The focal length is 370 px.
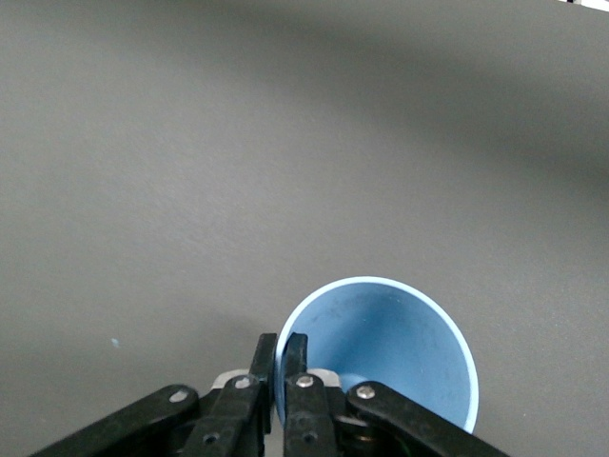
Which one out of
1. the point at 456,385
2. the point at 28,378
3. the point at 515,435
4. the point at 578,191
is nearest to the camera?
the point at 456,385

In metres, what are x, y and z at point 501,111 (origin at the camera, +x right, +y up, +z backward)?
(0.190, 0.118, -0.357)

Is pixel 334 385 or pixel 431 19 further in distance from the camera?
pixel 431 19

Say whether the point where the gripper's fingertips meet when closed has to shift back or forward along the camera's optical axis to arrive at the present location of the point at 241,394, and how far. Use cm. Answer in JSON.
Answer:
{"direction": "back", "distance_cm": 5.1}

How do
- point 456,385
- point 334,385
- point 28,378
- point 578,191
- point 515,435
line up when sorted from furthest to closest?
point 578,191, point 28,378, point 515,435, point 456,385, point 334,385

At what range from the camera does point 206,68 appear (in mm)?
381

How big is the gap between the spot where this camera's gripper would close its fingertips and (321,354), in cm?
4.2

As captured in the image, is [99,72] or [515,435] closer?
[515,435]

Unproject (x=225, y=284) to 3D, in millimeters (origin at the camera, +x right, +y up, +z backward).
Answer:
(-72, -45, -321)

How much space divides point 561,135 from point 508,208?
0.312ft

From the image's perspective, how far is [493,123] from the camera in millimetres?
354

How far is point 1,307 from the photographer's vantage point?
0.321 meters

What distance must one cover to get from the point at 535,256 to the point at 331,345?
0.224m

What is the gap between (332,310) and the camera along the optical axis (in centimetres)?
17.5

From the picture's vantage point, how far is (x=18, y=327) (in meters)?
0.316

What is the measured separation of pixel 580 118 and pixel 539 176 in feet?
0.255

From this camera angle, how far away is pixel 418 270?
1.046 ft

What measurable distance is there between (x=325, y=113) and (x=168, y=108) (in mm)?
158

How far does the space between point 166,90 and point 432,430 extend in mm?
385

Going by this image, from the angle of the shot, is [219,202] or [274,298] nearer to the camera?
[274,298]

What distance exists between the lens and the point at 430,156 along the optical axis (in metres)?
0.347

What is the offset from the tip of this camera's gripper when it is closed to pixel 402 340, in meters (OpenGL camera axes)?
(0.057, 0.010, -0.015)

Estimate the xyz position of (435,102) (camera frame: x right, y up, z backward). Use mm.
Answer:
(126, 129, -363)

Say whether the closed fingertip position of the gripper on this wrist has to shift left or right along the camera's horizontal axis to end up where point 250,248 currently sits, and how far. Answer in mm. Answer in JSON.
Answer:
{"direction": "left", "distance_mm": 40}

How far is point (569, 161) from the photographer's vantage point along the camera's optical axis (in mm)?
341

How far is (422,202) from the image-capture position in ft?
1.100

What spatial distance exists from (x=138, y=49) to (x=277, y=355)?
0.385m
